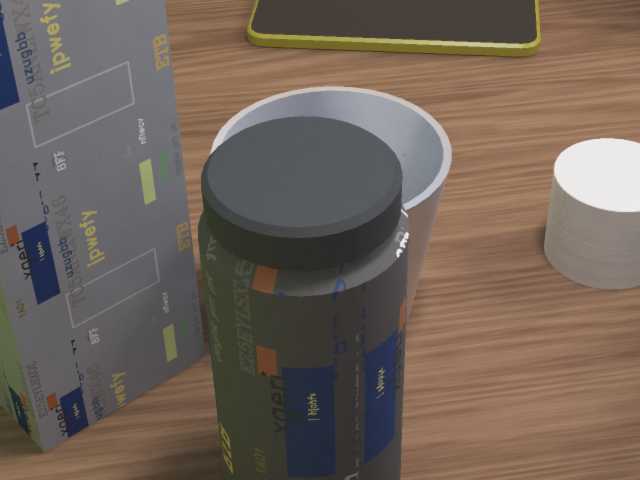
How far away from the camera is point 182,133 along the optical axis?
579mm

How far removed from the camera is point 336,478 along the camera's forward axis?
0.365m

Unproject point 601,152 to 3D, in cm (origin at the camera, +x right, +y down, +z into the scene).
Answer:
(11.6, -3.6, 48.9)

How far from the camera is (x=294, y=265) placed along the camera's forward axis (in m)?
0.312

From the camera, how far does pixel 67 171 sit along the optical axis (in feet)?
1.210

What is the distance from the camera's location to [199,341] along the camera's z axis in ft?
1.484

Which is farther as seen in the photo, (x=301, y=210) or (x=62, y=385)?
(x=62, y=385)

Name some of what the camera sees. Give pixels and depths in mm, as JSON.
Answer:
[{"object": "jar", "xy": [306, 300], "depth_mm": 316}]

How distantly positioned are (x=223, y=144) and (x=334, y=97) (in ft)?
0.445

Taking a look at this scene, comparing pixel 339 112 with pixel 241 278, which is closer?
pixel 241 278

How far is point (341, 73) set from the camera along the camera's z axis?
24.35 inches

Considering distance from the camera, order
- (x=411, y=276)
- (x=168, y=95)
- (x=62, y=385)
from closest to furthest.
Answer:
(x=168, y=95), (x=62, y=385), (x=411, y=276)

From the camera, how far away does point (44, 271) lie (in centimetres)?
38.2

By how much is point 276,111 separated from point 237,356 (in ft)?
0.482

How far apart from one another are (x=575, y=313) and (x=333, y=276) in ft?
0.615

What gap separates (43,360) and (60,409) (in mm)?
26

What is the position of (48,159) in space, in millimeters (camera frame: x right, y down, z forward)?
(-83, -24, 361)

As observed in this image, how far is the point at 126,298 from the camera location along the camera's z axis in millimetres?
414
